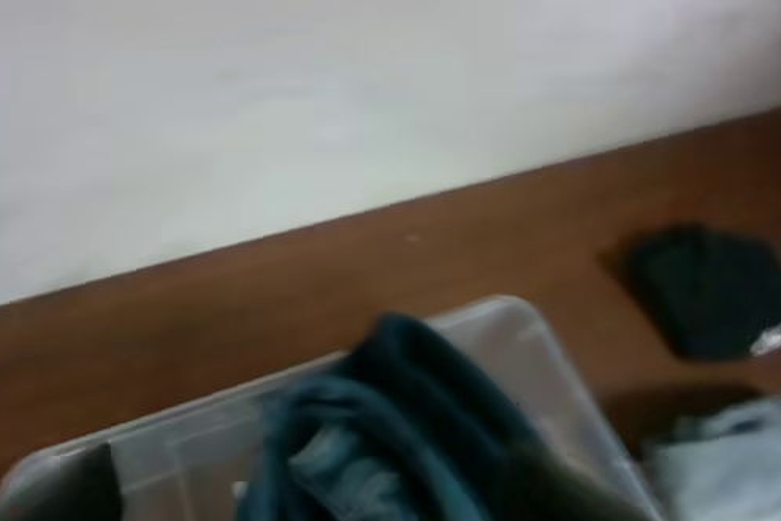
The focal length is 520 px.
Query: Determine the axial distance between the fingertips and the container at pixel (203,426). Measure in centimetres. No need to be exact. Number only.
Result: 21
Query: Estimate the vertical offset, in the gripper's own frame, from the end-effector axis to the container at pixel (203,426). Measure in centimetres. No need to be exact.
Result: down: 17
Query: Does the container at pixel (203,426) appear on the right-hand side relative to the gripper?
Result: No.
